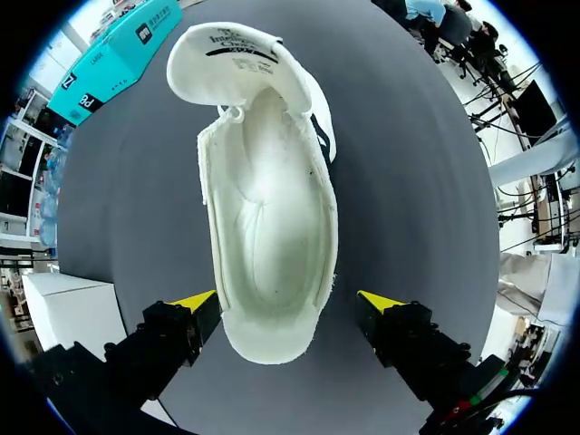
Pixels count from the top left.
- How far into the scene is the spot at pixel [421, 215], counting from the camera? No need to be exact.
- roughly 20 centimetres
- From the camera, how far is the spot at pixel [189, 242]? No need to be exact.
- roughly 19 centimetres
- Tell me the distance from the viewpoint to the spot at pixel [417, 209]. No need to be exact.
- roughly 20 centimetres
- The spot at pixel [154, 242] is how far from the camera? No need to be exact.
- roughly 19 centimetres
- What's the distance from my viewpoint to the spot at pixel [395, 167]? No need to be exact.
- roughly 20 centimetres
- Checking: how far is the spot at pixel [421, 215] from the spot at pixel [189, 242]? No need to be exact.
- roughly 28 centimetres
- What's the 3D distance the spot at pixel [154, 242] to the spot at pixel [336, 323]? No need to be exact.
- roughly 23 centimetres
